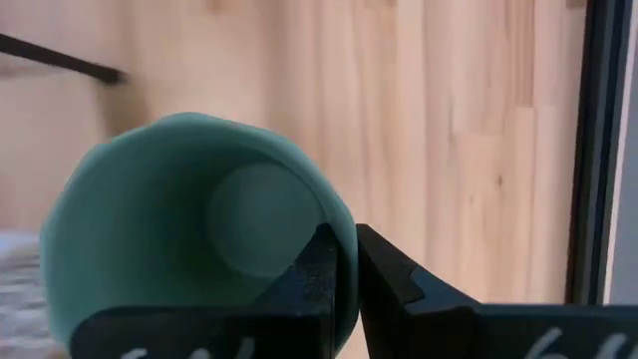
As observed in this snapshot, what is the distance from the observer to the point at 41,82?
250mm

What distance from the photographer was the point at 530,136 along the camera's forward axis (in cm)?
28.4

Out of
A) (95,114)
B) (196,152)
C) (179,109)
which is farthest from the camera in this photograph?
(179,109)

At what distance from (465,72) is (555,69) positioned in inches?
3.02

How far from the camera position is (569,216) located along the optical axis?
0.29 meters

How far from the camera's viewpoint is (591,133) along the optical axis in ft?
0.88

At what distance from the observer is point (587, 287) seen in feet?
0.96

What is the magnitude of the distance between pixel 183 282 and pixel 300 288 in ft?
0.32

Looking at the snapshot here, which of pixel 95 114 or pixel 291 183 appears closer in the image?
pixel 291 183

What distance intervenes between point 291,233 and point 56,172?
0.751ft

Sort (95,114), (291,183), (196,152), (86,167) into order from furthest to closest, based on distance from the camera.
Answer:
(95,114) → (291,183) → (196,152) → (86,167)

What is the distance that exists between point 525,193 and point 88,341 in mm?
337

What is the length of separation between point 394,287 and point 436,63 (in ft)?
0.85

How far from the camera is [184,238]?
5.90 inches

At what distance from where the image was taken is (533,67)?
274mm

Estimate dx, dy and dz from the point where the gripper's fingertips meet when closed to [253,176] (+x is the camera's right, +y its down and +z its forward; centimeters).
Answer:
(-4.2, -2.1, 5.2)

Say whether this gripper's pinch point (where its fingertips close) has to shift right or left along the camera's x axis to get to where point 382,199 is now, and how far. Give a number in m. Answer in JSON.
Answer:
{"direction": "right", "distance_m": 0.051}

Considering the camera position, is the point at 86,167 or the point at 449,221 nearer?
the point at 86,167

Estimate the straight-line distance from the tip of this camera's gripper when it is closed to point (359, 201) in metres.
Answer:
0.19

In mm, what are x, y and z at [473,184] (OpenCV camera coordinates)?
(143, 3, 294)

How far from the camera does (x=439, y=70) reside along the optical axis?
0.913ft

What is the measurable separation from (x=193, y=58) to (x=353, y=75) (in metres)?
0.14

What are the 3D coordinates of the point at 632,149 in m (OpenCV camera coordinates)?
(0.269, -0.028, 0.272)

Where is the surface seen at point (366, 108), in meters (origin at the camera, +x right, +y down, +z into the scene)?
(0.045, -0.065, 0.286)

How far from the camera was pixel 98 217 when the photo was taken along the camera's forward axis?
0.340ft

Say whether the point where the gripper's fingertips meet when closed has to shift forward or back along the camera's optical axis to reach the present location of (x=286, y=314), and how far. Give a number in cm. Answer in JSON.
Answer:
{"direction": "back", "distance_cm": 7.4}
